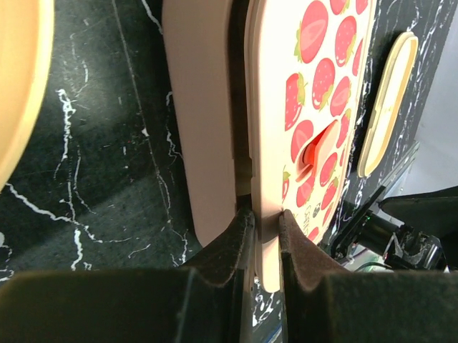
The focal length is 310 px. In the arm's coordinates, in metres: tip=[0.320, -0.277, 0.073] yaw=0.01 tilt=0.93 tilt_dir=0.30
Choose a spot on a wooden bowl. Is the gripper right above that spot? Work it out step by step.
Wooden bowl: at (1, 93)
Spot straight below the gripper: (189, 168)
Offset right in the picture: about -0.067 m
Offset up in the picture: about 0.073 m
Picture right, in the arm's axes = (cos(yaw), sin(yaw)) = (cos(0.01), sin(0.01)) = (1.000, 0.010)
Picture up, in the arm's axes = (-sin(yaw), cos(yaw)) = (-0.010, 1.000)
Move = offset right * picture right + offset up * picture up = -0.067 * (1.000, 0.010) + 0.073 * (-0.010, 1.000) = (-0.068, 0.072) m
New position = tip + move = (0.320, -0.277) + (-0.068, 0.072) = (0.252, -0.205) m
Length of the move = sqrt((-0.068)^2 + 0.072^2) = 0.099 m
Lined up (within 0.02 m)? 0.099 >= 0.02, so no
